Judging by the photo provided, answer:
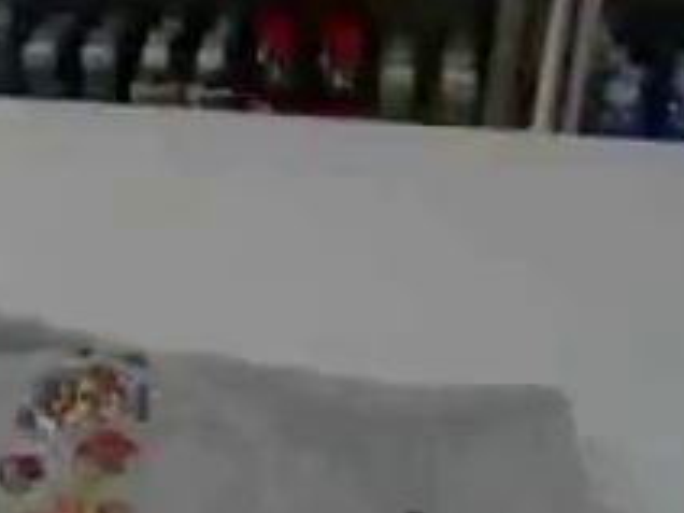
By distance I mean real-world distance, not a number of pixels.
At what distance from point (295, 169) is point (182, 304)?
120mm

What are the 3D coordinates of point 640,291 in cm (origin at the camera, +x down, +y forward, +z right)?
(1.3, 37.9, 9.8)

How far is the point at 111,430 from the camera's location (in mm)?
275

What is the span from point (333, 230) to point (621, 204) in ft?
0.39

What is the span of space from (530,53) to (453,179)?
0.76m

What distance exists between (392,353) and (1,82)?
107.5 centimetres

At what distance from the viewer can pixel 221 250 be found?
38.0 cm

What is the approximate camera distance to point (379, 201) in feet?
1.40

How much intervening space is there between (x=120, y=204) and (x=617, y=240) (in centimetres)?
18.5

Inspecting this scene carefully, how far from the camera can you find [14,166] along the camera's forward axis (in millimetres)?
431

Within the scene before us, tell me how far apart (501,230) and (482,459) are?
5.73 inches

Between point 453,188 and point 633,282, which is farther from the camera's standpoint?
point 453,188

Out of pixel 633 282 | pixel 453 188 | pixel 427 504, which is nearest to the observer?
pixel 427 504

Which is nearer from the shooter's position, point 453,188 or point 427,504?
point 427,504

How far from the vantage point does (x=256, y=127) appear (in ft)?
1.59

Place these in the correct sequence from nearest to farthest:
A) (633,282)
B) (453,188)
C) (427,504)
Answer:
(427,504)
(633,282)
(453,188)

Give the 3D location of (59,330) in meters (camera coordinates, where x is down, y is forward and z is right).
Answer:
(0.022, 0.313, -0.085)

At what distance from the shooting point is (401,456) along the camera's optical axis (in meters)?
0.28

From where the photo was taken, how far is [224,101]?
127.0 cm

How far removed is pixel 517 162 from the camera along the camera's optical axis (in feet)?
1.54

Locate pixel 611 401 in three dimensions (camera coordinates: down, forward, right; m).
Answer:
(0.042, 0.319, 0.075)

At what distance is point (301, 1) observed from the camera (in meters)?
1.37
